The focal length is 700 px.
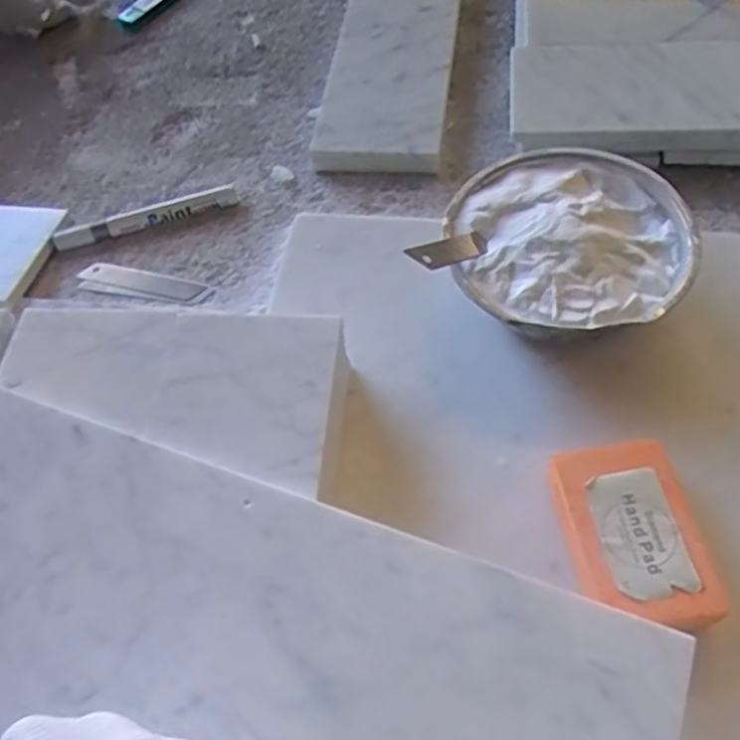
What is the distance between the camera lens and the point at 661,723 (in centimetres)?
27.6

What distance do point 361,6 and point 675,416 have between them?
1.465ft

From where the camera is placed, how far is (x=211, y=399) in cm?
39.1

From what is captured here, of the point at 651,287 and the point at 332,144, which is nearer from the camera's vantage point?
the point at 651,287

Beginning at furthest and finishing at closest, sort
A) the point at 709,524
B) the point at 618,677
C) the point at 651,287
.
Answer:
the point at 651,287 > the point at 709,524 > the point at 618,677

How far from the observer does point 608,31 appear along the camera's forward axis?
0.523m

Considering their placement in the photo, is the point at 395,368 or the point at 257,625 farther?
the point at 395,368

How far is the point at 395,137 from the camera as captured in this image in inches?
20.87

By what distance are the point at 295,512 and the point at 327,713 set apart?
9.0 cm

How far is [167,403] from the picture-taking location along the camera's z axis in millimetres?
390

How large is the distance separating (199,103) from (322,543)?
1.459 feet

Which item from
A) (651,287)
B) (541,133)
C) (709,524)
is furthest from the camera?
(541,133)

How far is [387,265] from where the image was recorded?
476mm

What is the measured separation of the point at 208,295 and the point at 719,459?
1.137 ft

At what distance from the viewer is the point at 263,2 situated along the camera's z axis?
66.1 centimetres

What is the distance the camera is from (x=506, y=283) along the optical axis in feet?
1.342

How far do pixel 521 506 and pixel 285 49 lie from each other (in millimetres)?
465

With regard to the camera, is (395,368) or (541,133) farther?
(541,133)

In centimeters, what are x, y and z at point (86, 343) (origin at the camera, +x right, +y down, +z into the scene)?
(-17.2, -1.6, 42.2)

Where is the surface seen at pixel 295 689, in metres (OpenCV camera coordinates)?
(-0.032, 0.136, 0.297)

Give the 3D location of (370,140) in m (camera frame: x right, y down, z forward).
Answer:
(0.000, -0.175, 0.534)

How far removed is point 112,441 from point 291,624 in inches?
5.52

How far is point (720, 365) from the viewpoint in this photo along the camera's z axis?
0.414 metres
